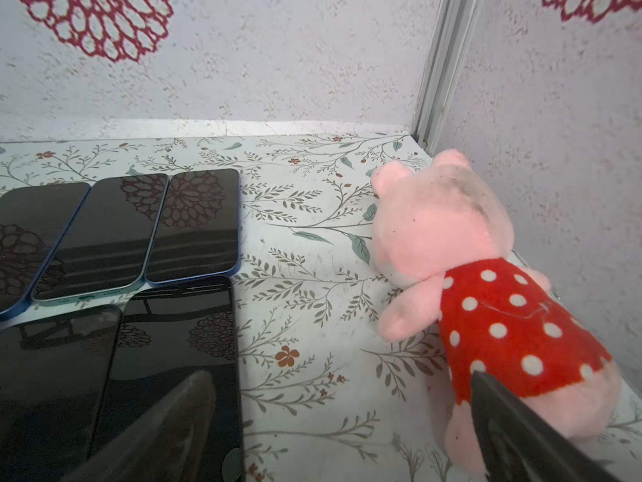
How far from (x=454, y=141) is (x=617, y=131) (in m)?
0.215

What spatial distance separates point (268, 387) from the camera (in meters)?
0.174

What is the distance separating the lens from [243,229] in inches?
10.67

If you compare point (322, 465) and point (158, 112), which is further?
point (158, 112)

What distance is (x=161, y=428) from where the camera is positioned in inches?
2.92

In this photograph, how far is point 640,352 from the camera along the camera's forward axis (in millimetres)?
210

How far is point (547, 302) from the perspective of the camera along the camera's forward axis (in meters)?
0.134

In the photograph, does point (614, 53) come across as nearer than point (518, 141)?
Yes

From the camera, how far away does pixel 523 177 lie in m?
0.302

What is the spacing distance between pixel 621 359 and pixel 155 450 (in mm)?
349

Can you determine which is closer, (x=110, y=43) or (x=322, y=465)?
(x=322, y=465)

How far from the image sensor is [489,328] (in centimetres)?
13.4

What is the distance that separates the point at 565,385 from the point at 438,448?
0.251 feet

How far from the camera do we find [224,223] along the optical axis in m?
0.263

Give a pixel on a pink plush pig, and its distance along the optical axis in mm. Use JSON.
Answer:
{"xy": [439, 233], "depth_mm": 166}

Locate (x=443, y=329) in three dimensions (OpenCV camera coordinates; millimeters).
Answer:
(74, 49, 157)

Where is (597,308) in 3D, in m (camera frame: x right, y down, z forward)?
(0.265, 0.060, 0.238)

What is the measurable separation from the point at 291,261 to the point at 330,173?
14.7cm
